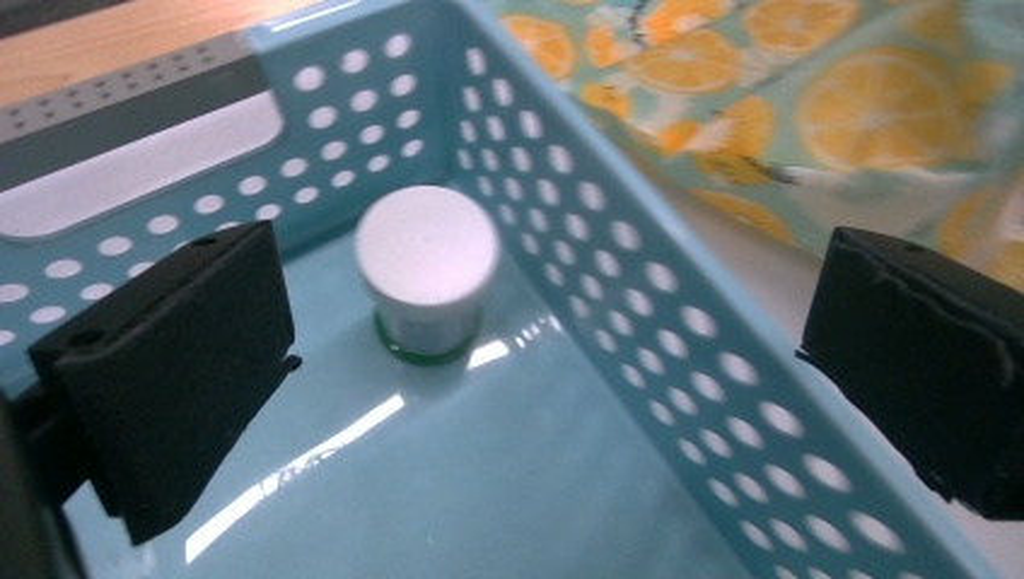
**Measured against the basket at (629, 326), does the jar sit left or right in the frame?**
left

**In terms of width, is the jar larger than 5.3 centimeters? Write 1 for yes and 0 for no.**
0

